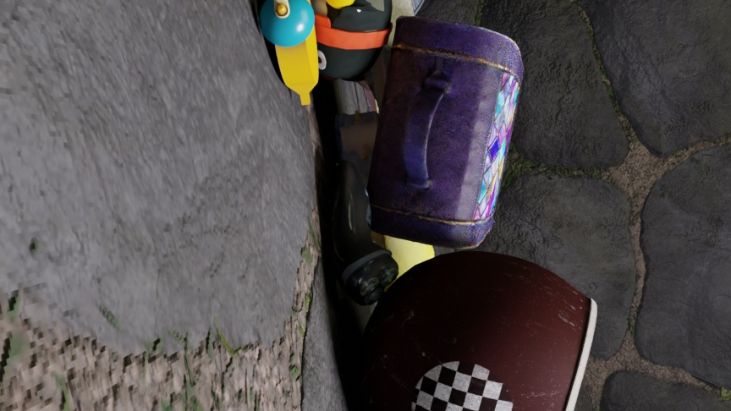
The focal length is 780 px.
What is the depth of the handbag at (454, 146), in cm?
78.9
